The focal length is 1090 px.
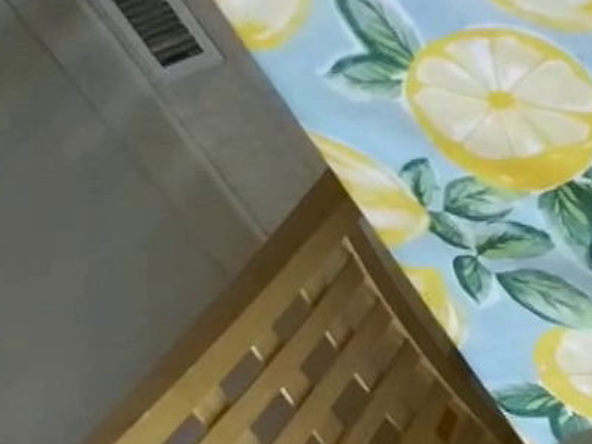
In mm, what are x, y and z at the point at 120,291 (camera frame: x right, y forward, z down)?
(-246, 1653, 102)

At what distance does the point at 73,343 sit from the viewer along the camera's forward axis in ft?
5.204

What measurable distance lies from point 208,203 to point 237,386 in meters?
0.875

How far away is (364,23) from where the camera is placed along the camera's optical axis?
1.388 ft

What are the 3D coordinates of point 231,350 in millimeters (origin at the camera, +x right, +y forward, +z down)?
(-48, 876, 101)

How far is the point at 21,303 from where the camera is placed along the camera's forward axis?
5.024 feet

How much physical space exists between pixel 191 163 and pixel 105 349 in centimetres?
29.9

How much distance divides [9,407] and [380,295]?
680mm

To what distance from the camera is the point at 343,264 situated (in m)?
0.961

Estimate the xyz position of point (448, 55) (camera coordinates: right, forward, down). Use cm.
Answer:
(5.8, 41.3, -6.3)

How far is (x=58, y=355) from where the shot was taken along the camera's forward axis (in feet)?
5.144

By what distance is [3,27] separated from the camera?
5.045 feet

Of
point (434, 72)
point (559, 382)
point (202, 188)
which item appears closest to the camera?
point (434, 72)

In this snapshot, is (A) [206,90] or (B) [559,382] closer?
(B) [559,382]

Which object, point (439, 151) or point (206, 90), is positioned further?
point (206, 90)

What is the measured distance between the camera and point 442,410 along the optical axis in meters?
1.068

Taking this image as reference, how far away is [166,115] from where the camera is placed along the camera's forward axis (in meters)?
1.658

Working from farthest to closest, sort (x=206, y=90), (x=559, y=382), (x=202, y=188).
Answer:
(x=202, y=188)
(x=206, y=90)
(x=559, y=382)

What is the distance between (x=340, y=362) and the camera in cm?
97.5

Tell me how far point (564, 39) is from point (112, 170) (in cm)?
132.3

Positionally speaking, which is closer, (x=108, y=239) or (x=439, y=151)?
(x=439, y=151)

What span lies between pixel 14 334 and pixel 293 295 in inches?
27.41

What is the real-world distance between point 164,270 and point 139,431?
91.4cm
